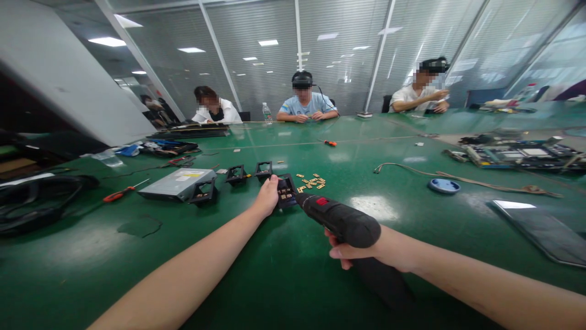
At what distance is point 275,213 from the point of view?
37.7cm

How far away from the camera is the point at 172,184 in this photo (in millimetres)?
478

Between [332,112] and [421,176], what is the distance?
4.185ft

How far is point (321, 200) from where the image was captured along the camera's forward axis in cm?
21.5

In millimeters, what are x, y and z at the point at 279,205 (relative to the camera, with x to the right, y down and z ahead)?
(-39, 123, 368)

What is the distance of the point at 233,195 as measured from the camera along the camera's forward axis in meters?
0.47

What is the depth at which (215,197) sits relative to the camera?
457 mm

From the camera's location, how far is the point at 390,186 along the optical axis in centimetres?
44.2

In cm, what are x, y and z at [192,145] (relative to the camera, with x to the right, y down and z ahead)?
(-63.8, -19.9, 89.0)

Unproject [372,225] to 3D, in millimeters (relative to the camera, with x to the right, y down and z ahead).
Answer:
(82, 79, 152)

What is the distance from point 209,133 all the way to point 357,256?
1.29 metres

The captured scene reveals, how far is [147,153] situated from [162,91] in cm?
263.4

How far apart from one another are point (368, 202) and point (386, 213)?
0.05 metres

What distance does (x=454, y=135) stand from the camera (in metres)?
0.76

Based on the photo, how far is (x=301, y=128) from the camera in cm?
140.9

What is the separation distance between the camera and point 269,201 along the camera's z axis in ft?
1.10

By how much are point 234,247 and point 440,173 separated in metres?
0.66

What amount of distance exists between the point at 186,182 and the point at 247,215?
328 mm
